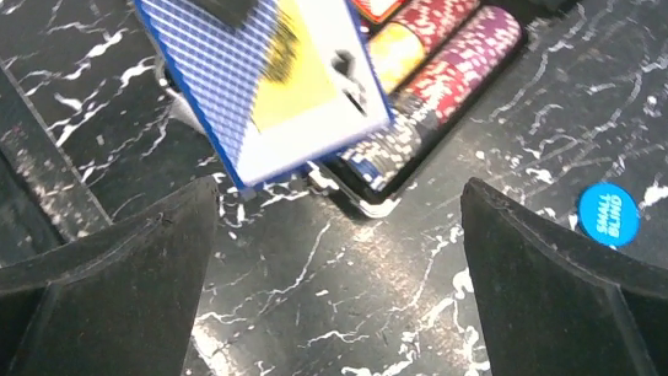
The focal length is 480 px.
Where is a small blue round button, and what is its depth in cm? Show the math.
Position in the image: (608, 213)
Endpoints: (578, 215), (639, 215)
Size in the image = 639 − 578 = 61 px
True size ≈ 5.1 cm
Distance = focal length × true size ÷ size in the image = 480 × 5.1 ÷ 61 = 40.1 cm
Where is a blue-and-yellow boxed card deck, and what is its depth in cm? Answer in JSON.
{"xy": [281, 63], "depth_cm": 16.7}
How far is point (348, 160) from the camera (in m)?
0.332
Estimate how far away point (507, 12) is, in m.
0.377
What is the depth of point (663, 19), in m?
0.451
